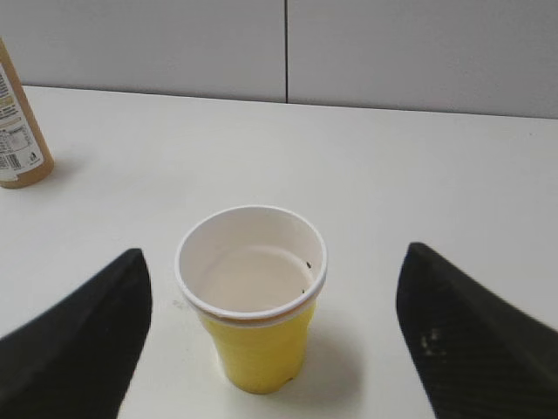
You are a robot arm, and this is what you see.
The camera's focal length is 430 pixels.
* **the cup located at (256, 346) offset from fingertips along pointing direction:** 0.05m
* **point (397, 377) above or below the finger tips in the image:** below
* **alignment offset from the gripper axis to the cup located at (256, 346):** left 0.01m and down 0.07m
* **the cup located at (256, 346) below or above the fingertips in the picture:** below
